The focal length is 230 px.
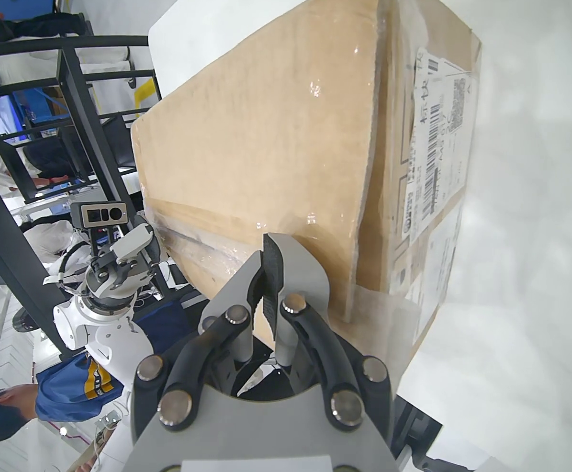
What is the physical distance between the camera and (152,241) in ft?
0.807

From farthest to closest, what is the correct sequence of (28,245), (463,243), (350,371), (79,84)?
(28,245) > (79,84) > (463,243) > (350,371)

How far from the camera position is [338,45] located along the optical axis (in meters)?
0.074

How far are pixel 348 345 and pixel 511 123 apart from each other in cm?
20.6

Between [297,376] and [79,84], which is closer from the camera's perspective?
[297,376]

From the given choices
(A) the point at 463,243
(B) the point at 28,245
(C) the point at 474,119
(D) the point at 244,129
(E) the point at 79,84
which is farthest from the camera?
(B) the point at 28,245

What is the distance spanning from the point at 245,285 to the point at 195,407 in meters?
0.050

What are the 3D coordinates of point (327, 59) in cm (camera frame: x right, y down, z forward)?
(1.4, -6.2, 7.9)

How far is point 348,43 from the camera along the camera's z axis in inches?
2.83

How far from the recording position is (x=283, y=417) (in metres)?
0.052

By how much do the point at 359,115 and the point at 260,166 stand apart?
5.6cm

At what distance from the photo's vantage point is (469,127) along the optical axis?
0.517 ft

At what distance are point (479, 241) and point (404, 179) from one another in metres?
0.171

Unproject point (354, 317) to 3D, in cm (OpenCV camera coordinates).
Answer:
(3.2, 3.9, 10.8)

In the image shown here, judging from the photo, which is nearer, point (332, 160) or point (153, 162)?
point (332, 160)

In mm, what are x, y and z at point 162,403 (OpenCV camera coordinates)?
(-29, 40, 51)

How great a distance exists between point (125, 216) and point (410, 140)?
355mm

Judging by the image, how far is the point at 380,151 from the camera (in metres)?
0.082

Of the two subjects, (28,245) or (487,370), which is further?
(28,245)

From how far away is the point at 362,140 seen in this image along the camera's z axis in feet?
0.263

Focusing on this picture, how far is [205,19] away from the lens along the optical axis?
324 mm

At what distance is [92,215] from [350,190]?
0.343 metres

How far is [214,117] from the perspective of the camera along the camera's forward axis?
13.4 centimetres
